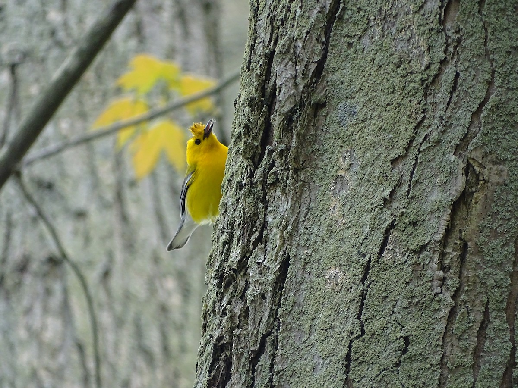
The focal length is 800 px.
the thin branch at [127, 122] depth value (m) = 0.787
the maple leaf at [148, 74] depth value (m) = 0.831
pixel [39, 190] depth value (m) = 0.951
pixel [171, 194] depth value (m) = 0.982
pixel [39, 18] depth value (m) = 0.979
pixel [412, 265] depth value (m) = 0.492
